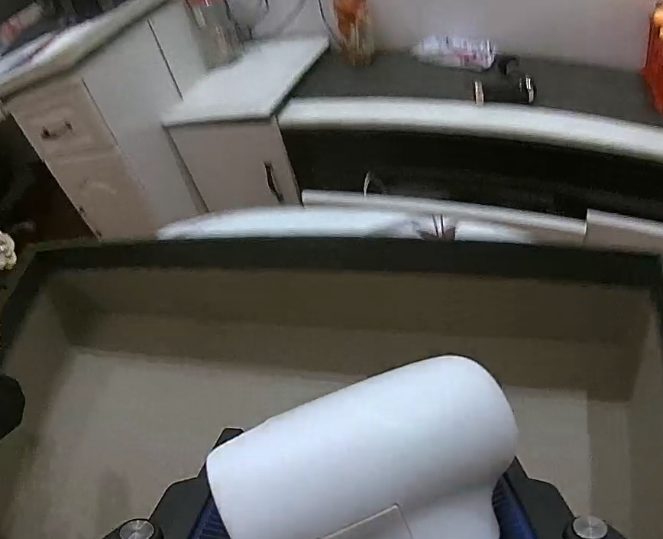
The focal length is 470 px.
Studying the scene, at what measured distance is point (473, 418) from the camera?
0.262 feet

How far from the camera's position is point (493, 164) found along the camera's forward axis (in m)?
0.868

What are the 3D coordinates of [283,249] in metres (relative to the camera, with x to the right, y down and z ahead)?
(-0.018, -0.007, 0.175)

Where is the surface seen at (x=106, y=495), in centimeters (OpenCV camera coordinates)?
(-9.8, 9.3, 16.8)

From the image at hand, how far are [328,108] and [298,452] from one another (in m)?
0.946

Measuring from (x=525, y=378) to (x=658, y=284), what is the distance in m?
0.062

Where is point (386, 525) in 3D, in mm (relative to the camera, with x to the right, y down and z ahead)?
(9, 44, 73)

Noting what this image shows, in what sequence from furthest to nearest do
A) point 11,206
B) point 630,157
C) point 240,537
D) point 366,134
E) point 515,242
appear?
point 11,206
point 366,134
point 630,157
point 515,242
point 240,537

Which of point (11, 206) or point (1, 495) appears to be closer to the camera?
point (1, 495)

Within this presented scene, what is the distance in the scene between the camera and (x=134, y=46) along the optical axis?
91.1cm

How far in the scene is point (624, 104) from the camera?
800 millimetres

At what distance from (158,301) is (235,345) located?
45 mm

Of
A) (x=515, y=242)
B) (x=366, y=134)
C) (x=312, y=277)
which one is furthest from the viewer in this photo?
(x=366, y=134)

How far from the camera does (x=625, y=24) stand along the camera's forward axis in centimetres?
83.3

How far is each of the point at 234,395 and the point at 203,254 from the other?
0.195ft

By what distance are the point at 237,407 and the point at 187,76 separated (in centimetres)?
111.7

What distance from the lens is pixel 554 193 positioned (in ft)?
2.800

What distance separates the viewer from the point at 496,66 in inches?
36.77

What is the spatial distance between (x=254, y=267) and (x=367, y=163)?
2.726 feet

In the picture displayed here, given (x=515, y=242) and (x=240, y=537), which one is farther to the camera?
(x=515, y=242)

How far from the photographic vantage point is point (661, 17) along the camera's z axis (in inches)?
26.65

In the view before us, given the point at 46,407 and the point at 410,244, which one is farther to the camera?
the point at 46,407

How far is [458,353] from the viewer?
178 mm
